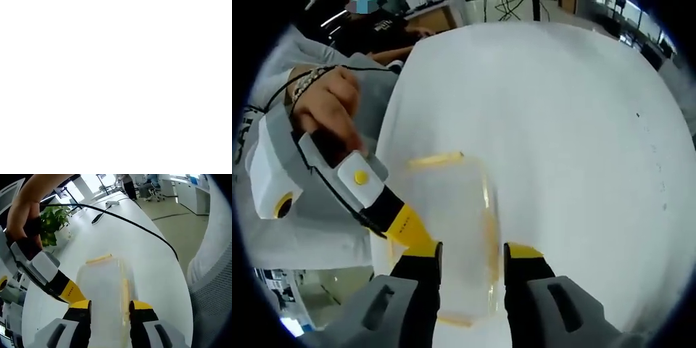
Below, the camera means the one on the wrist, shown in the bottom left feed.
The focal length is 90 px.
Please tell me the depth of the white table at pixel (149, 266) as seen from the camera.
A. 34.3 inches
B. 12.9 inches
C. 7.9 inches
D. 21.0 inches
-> C
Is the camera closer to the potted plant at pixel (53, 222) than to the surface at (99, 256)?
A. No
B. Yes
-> A
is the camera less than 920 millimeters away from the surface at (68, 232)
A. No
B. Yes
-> B
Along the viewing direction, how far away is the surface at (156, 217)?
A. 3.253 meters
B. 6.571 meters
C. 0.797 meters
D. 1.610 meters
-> D
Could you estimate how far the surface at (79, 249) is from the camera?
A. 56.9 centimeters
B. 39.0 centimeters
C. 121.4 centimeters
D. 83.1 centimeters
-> B
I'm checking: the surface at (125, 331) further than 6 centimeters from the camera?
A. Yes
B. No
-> A
